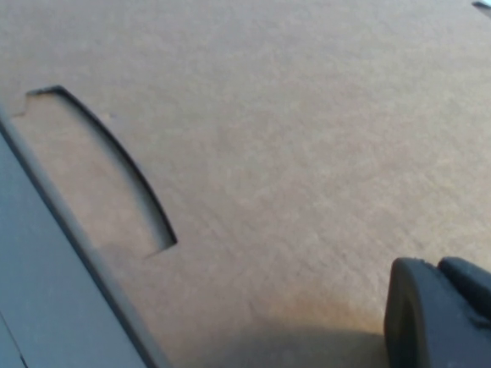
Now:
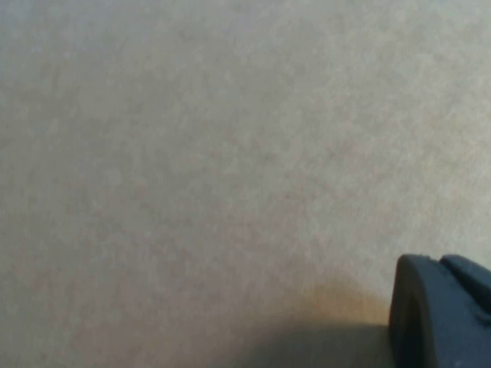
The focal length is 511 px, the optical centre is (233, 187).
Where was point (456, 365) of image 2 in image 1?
on the gripper
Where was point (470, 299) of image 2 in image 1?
on the gripper
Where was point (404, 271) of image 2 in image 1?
on the gripper
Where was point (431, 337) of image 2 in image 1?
on the gripper
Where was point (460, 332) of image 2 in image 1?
on the gripper
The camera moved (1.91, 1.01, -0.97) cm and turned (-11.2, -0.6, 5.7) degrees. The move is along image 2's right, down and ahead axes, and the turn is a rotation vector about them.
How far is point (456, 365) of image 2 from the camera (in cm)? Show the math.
In image 1: it moves with the camera, so can't triangulate
Depth ≈ 7.5 cm
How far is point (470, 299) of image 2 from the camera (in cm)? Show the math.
In image 1: it moves with the camera, so can't triangulate
Depth ≈ 9.6 cm
